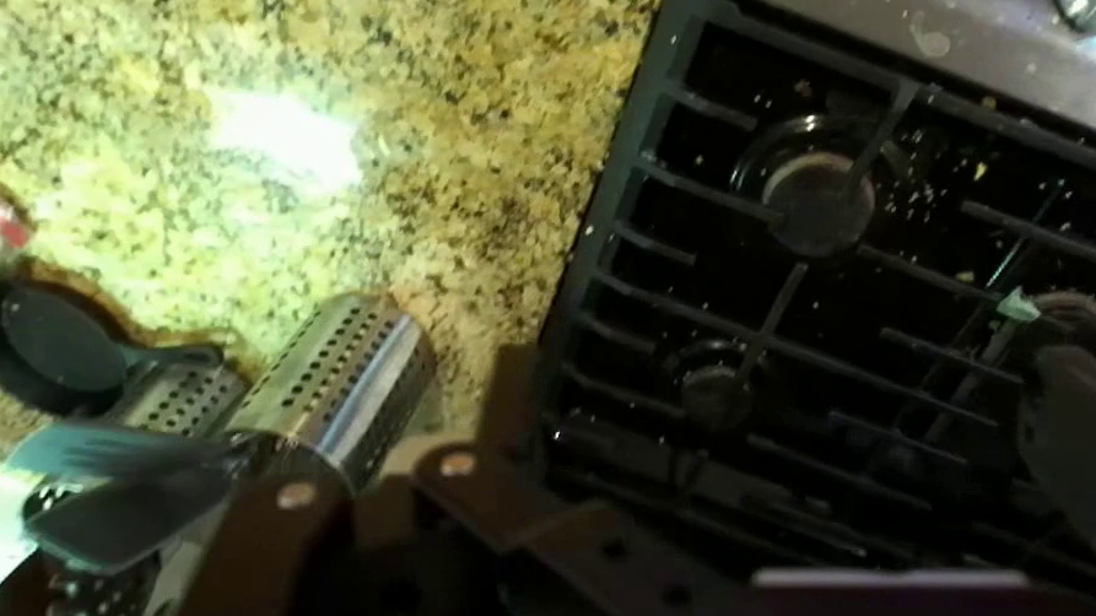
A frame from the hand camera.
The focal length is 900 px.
How far from the small black pan at <50, 349> is the black cooktop at <863, 228>?

76.4 centimetres

I'm curious how wide the perforated steel holder at <334, 398> is.

11.2 centimetres

Give me the range from the camera to the black cooktop at <863, 228>.

67.4 centimetres

What is the distance between the camera and the small black pan at <50, 349>?

87.0 centimetres

Estimate depth: the perforated steel holder at <334, 398>.

67.8 centimetres

